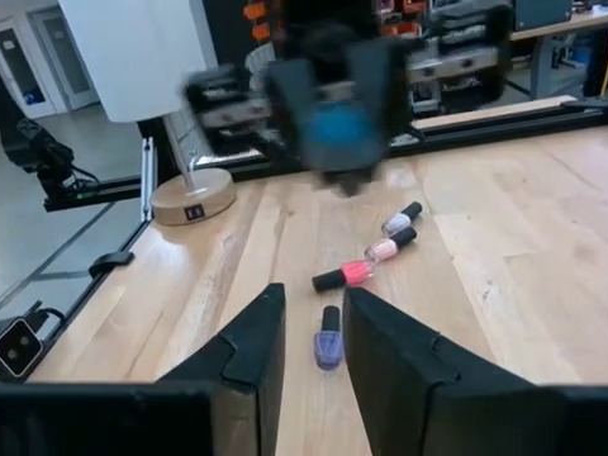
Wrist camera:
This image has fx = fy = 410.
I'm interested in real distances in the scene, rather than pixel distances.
What is the direct line distance between the spot at pixel (547, 191) and the spot at pixel (291, 60)? A rough figure will do.
Straight line: 416 mm.
Calculate the distance from the spot at pixel (485, 275) to the spot at pixel (417, 375). A rough figure will do.
Around 372 mm, point to point.
Distance from camera: which is greater, the spot at pixel (291, 60) or the spot at pixel (500, 199)?
Looks like the spot at pixel (500, 199).
Work out whether the spot at pixel (506, 328) or the spot at pixel (547, 191) is the more distant one.
The spot at pixel (547, 191) lies farther out.
Estimate depth: the spot at pixel (485, 275). A rough figure will do.
I'd estimate 401 mm.
